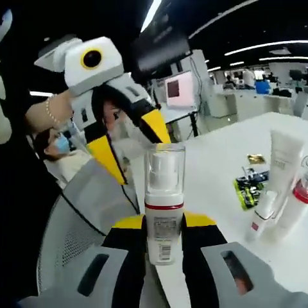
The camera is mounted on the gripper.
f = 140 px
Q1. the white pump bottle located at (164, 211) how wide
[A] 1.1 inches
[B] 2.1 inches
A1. [A] 1.1 inches

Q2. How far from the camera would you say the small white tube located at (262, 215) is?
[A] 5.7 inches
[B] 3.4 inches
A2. [A] 5.7 inches

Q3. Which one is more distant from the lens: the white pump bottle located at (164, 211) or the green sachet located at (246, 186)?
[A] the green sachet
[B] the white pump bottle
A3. [A] the green sachet

